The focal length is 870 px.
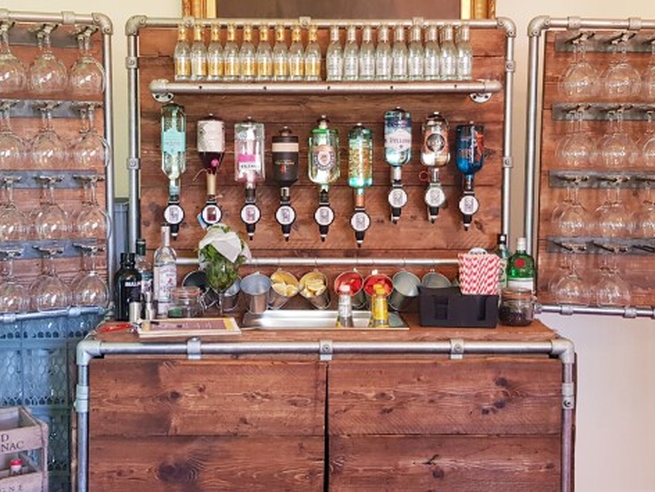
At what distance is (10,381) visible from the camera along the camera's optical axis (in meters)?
3.00

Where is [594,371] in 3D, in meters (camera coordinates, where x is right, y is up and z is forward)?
(1.09, -0.51, 3.53)

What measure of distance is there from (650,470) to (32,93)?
2810mm

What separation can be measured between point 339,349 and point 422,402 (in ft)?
0.97

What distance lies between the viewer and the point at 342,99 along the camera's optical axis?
3.07 metres

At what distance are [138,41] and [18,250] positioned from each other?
2.73 ft

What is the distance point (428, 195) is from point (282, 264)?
0.57 meters

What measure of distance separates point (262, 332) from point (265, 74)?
0.86 metres

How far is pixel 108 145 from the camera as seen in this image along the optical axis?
9.73 feet

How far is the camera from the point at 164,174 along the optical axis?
305 cm

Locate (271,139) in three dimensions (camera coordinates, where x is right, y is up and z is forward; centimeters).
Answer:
(-20, 38, 308)

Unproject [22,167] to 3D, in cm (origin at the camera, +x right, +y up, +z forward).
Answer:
(-102, 26, 289)

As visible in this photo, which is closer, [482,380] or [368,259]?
[482,380]

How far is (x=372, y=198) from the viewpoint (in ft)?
10.3

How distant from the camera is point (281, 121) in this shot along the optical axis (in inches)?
121

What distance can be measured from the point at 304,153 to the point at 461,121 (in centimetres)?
57

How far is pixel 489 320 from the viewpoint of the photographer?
278 centimetres

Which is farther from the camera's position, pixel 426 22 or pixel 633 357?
pixel 633 357

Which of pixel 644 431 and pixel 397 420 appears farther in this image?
pixel 644 431

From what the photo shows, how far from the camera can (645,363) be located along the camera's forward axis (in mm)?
3532

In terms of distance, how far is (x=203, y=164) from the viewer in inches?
118
